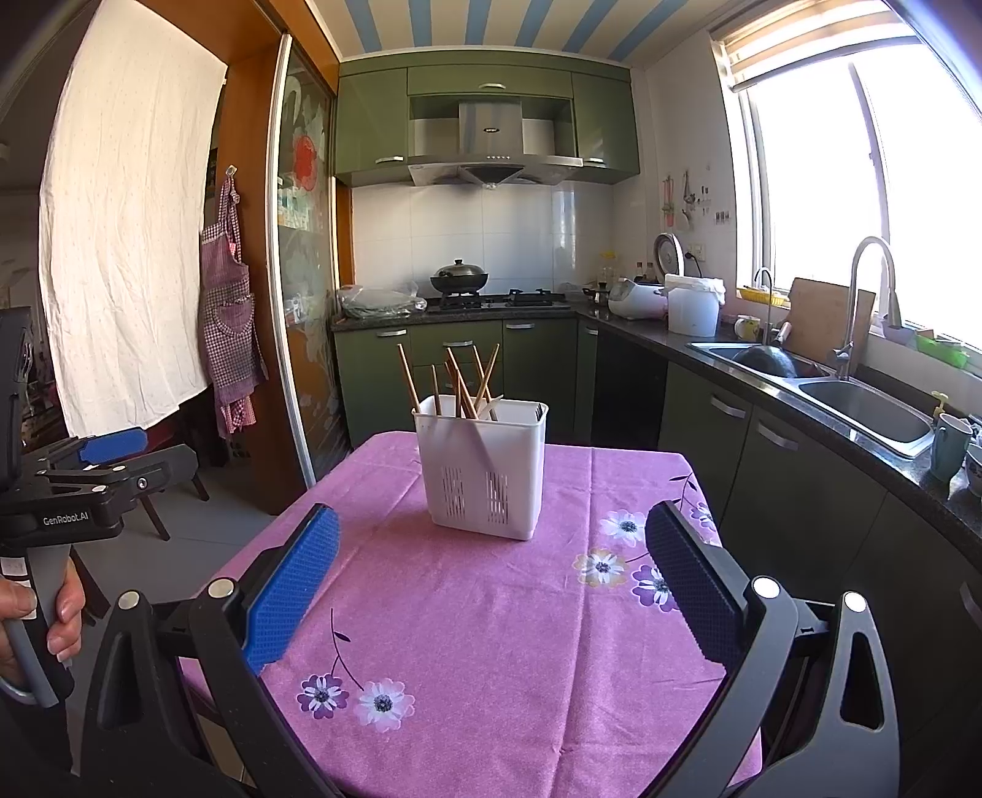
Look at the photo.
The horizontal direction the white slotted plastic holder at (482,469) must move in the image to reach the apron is left.
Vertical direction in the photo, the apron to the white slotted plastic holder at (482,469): down.
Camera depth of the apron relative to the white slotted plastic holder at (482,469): farther.
